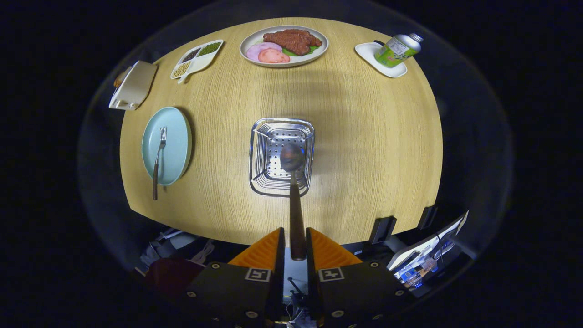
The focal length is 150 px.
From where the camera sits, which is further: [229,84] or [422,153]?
[422,153]

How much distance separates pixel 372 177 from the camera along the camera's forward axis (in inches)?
11.21

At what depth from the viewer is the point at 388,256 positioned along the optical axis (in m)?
0.658

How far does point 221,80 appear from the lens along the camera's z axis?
0.801 feet

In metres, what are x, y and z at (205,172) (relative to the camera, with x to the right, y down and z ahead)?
(-0.191, 0.006, 0.276)

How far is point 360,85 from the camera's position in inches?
9.76

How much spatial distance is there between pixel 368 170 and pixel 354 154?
0.168 feet

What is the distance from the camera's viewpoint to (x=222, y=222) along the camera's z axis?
0.300 m

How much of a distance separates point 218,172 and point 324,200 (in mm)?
224

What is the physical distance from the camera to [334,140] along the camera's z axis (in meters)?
0.270

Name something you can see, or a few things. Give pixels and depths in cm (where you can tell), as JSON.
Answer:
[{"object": "pale blue plate", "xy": [175, 146], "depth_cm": 25.9}, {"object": "wire cutlery holder", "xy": [281, 157]}, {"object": "small white tray", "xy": [395, 71]}, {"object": "round wooden table", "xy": [364, 136], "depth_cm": 26.9}, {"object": "white lidded container", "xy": [133, 85]}, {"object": "spoon handle", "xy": [296, 218]}]

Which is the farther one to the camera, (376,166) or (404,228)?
(404,228)

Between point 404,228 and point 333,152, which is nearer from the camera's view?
point 333,152

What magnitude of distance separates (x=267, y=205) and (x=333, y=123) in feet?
0.739

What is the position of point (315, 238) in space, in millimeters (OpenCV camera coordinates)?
(16, 65, 112)

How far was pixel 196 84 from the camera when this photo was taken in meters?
0.242

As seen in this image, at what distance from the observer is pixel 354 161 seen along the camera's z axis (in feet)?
0.910

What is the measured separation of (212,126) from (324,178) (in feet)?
0.838
